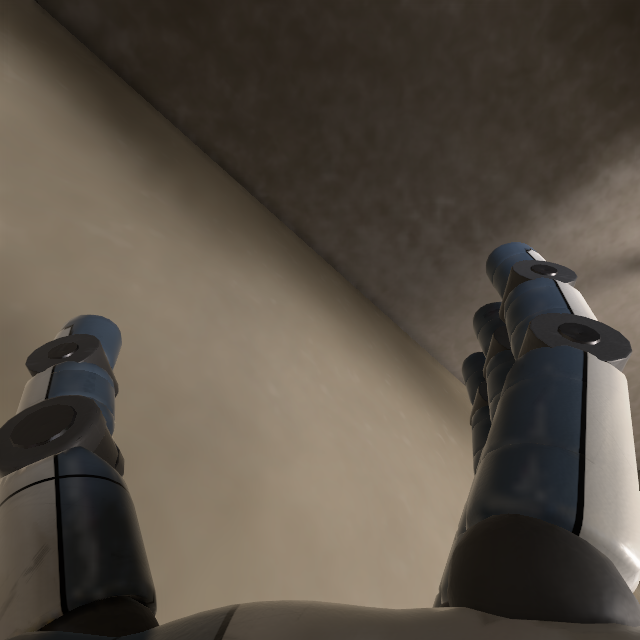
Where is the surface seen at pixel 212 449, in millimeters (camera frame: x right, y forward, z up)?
(-96, 319, -115)

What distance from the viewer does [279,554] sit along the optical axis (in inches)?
11.74

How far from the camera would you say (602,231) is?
102.4 centimetres

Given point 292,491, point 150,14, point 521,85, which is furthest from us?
point 521,85

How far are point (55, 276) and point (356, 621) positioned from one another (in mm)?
378

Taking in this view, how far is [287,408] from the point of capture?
439 mm

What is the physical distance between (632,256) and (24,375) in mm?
1419

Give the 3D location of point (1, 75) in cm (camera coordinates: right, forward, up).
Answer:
(-41.3, 46.5, 31.7)

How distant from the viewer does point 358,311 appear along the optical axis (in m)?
0.94

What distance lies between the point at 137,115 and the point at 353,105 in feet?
1.54

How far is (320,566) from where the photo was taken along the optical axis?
0.32 metres

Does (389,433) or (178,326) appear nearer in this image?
(178,326)

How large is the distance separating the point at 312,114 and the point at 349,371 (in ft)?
2.02

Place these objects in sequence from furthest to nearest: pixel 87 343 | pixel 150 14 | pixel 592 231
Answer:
pixel 592 231 → pixel 150 14 → pixel 87 343

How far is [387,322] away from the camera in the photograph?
3.586 ft

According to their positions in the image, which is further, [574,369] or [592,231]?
[592,231]

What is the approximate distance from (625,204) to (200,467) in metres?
1.25

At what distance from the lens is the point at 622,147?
2.982ft

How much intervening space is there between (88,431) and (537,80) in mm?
1095

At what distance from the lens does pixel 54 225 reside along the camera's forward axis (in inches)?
14.12

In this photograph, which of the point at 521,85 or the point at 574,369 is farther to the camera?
the point at 521,85

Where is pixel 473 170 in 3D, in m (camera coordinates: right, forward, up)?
(0.397, 0.925, 0.386)

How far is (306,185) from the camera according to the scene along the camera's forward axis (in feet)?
3.05
